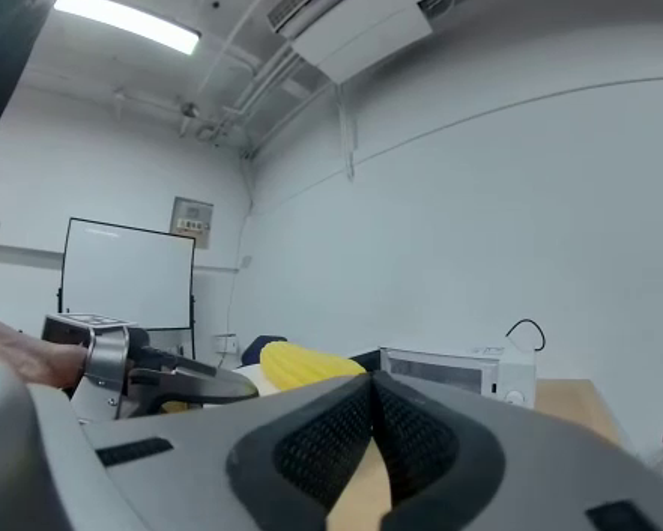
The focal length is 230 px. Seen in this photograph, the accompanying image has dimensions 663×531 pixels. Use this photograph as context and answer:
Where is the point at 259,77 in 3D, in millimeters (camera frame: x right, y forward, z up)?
(-721, 1693, 1665)

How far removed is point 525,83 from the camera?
28.06 inches

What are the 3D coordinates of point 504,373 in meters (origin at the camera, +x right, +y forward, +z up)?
(0.342, 0.354, -0.229)

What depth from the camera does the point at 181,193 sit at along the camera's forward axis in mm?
2332

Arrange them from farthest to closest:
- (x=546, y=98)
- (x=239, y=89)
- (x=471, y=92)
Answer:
(x=239, y=89) → (x=471, y=92) → (x=546, y=98)

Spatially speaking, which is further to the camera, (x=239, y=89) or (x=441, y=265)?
(x=239, y=89)

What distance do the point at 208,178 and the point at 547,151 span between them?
3.108 m

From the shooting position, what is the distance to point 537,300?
0.693 metres

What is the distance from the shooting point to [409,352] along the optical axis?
1.832 ft

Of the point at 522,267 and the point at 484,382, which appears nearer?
the point at 484,382

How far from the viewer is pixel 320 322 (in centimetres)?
163.7

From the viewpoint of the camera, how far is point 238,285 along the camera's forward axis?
2.632 m

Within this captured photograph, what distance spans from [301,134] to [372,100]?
89.0 centimetres

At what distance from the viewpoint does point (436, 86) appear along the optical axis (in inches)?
43.69

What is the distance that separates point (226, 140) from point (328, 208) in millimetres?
1894

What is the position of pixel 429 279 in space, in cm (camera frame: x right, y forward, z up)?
(49.1, 107.3, -7.2)

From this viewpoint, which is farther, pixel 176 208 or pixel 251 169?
pixel 251 169

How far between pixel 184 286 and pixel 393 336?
192.3cm

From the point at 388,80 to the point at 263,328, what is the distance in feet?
8.057

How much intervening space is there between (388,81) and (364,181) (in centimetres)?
86.0

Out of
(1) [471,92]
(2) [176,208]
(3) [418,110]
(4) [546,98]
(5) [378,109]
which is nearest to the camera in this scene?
(4) [546,98]

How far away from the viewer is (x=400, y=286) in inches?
47.02

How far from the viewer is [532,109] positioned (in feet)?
2.299
